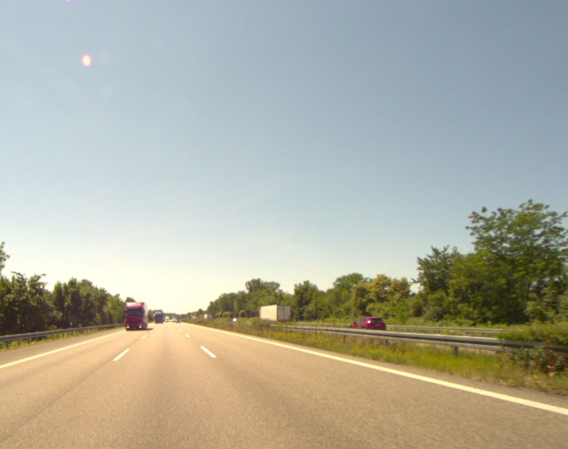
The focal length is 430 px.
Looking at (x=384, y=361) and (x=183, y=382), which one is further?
(x=384, y=361)

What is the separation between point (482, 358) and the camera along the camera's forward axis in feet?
43.1

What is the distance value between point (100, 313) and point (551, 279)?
6075 cm

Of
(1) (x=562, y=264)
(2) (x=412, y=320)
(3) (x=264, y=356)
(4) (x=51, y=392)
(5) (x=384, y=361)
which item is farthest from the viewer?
(2) (x=412, y=320)

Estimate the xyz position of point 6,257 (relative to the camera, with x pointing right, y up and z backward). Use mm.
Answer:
(-21095, -1956, -29042)

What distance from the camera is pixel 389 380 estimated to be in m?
10.7

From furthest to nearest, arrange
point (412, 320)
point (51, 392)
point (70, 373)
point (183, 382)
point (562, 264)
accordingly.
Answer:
1. point (412, 320)
2. point (562, 264)
3. point (70, 373)
4. point (183, 382)
5. point (51, 392)

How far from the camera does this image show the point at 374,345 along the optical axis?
1751cm

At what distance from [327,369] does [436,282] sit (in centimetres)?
4731

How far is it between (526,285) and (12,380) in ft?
155

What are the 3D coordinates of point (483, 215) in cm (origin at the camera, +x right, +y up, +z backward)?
(1882, 8, -5132)

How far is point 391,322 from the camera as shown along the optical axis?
3492 centimetres

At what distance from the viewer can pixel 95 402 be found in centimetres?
732

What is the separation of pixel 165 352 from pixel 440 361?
1106 centimetres

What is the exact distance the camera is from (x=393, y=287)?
70.3 meters

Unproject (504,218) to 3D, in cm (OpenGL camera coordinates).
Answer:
(2045, -18, -5096)

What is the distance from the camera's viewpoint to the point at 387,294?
70702mm

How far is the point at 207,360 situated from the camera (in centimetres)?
1498

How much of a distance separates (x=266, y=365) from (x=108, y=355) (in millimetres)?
7792

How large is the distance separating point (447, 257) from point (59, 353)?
49236 mm

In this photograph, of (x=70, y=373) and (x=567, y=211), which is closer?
(x=70, y=373)

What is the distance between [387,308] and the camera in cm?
6644

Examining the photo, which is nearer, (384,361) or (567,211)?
(384,361)
